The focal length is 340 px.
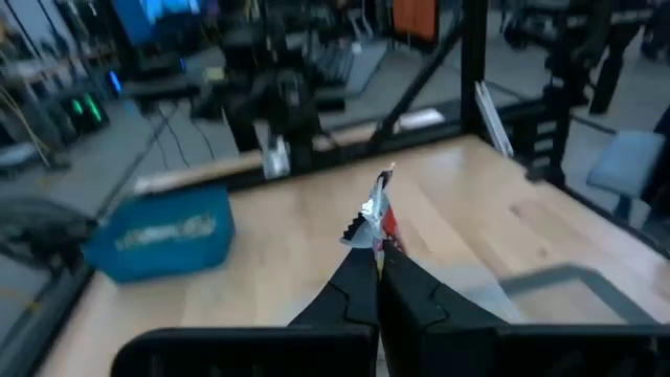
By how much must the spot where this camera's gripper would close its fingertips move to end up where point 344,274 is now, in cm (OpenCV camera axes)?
(-0.8, 0.0, -3.0)

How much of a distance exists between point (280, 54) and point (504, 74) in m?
3.157

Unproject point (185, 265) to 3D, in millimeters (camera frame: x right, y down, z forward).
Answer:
(-215, 104, 479)

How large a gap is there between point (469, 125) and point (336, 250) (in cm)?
42.6

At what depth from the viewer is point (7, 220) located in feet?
5.001

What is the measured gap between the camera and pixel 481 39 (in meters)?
0.616

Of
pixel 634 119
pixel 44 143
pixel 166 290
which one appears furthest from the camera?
pixel 44 143

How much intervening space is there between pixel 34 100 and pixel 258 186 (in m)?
4.536

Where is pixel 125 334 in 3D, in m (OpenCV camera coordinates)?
(-0.262, 0.176, 0.413)

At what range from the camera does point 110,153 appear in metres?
3.561

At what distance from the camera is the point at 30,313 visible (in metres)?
1.717

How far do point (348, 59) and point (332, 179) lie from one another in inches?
25.98

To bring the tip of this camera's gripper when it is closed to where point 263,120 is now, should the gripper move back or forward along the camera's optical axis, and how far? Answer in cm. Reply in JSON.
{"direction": "forward", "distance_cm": 34.8}

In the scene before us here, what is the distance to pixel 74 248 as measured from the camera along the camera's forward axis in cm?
163.7

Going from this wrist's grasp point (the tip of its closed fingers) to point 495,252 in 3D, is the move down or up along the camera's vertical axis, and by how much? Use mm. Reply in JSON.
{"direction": "down", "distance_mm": 59}

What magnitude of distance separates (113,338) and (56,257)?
5.446 ft

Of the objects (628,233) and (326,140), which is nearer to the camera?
(628,233)

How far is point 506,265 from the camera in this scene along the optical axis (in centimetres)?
41.0

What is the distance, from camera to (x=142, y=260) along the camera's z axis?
0.465 meters

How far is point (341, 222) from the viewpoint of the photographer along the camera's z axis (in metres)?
0.535

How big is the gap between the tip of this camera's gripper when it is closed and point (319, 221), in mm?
440

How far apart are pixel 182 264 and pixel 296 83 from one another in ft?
0.977

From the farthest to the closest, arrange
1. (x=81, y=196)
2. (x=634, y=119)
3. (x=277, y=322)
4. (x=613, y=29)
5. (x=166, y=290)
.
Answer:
(x=81, y=196), (x=634, y=119), (x=613, y=29), (x=166, y=290), (x=277, y=322)

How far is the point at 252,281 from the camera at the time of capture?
45.7 centimetres

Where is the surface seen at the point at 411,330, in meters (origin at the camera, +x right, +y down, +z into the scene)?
(0.014, 0.027, 0.065)

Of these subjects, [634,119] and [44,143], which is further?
[44,143]
